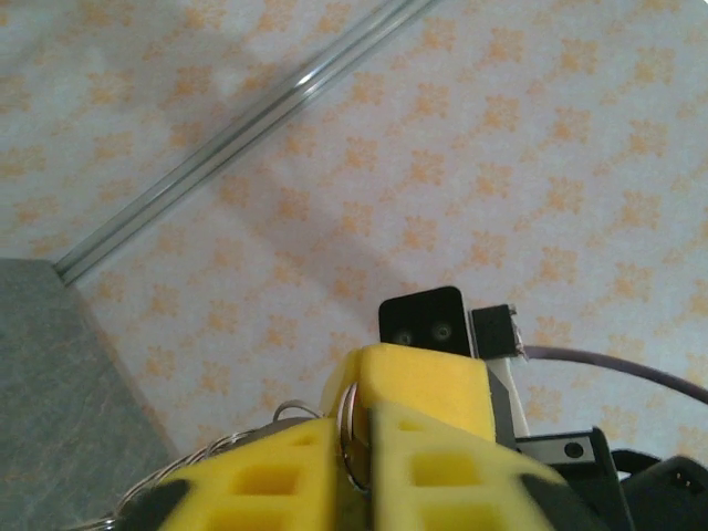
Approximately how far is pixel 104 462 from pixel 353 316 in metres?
0.354

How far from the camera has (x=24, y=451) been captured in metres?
0.436

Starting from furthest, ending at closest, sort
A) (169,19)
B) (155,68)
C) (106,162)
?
(106,162)
(155,68)
(169,19)

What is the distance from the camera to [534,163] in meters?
0.588

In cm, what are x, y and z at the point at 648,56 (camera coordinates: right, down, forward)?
(39.3, -27.5, 56.5)

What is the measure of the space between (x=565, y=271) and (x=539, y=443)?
1.588 feet

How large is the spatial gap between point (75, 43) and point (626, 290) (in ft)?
2.201

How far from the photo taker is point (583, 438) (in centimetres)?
14.9

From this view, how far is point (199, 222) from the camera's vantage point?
2.157 feet

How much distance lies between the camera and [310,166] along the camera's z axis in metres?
0.635

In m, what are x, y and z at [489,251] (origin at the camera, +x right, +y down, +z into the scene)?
(0.193, -0.020, 0.596)

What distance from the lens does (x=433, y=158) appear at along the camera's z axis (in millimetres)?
610

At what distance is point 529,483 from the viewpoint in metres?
0.061

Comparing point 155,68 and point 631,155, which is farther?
point 631,155

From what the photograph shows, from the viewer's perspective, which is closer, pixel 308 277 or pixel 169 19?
pixel 169 19

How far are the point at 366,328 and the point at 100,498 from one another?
373 millimetres

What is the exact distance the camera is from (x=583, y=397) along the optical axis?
1.883ft
